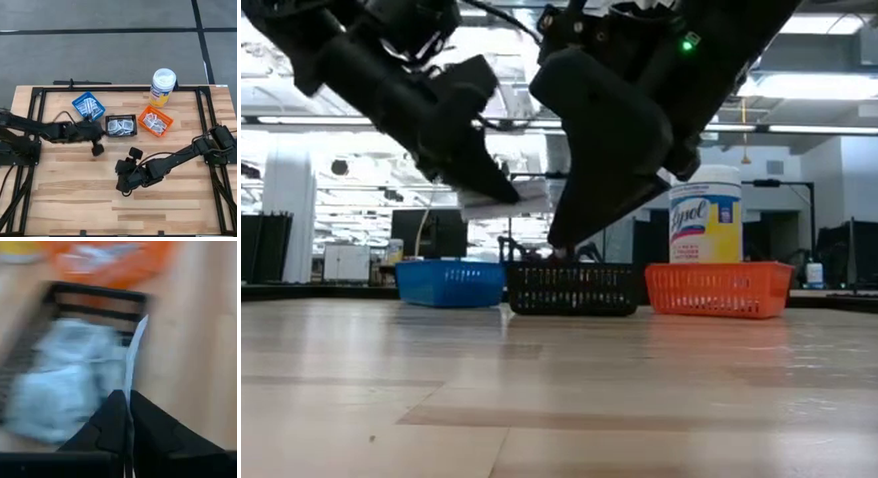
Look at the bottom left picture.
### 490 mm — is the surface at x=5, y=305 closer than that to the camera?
yep

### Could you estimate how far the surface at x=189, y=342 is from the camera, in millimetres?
275 mm

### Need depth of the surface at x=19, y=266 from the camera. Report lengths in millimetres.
367 mm

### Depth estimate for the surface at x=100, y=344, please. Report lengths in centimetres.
25.3 cm

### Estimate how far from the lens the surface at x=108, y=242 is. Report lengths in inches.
14.6 in

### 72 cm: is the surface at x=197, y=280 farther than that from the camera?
nope

